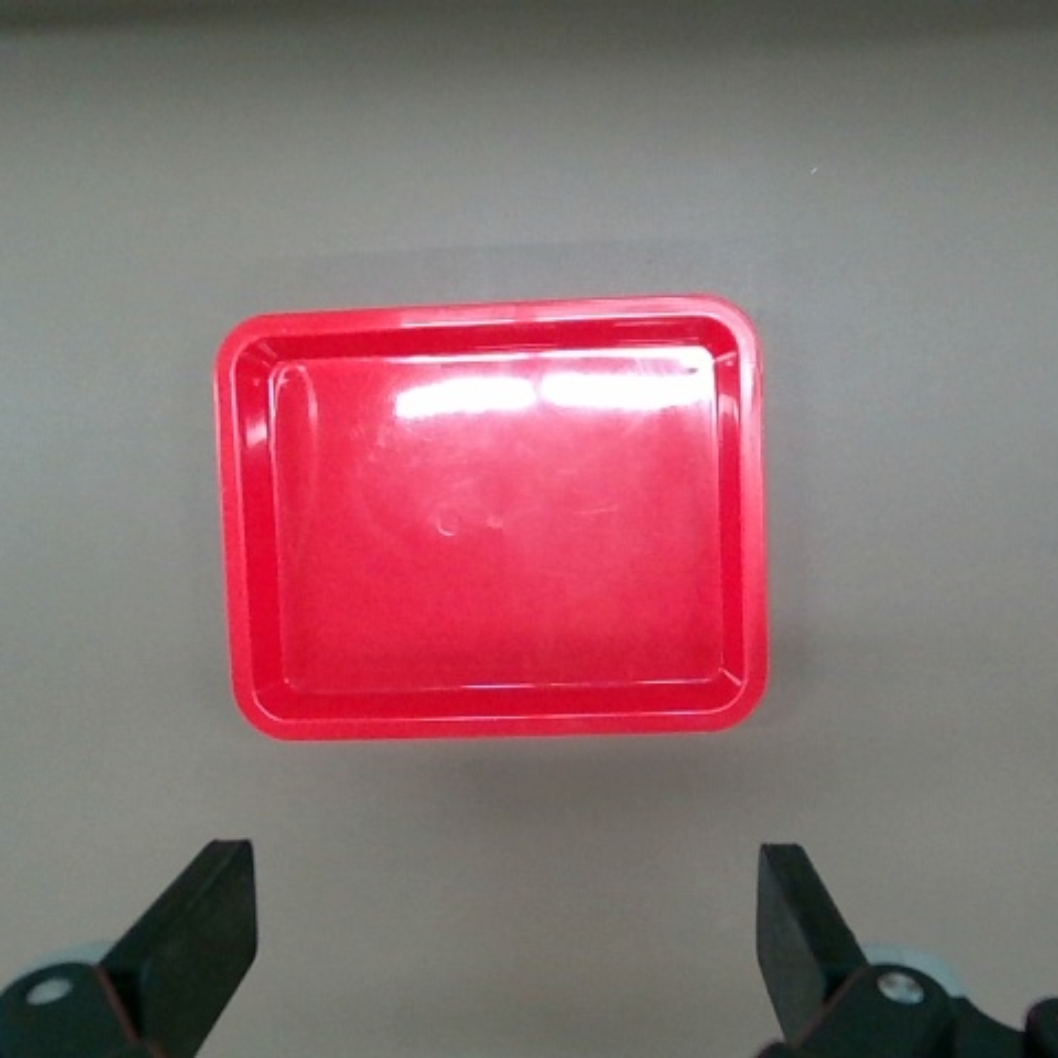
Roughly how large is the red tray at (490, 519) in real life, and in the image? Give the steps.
Real size ~ 33.0 cm
Edges: (224, 526), (764, 512)
Size in the image = sqrt((764 - 224)**2 + (526 - 512)**2) = 540 px
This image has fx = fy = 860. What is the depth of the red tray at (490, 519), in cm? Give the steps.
Depth = focal length * real size / size in the image = 860 * 33.0 / 540 = 52.6 cm
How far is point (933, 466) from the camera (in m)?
0.54
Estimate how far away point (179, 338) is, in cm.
55.0
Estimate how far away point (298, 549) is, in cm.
55.4
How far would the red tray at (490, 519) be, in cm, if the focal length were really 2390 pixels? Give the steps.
Depth = focal length * real size / size in the image = 2390 * 33.0 / 540 = 146.1 cm
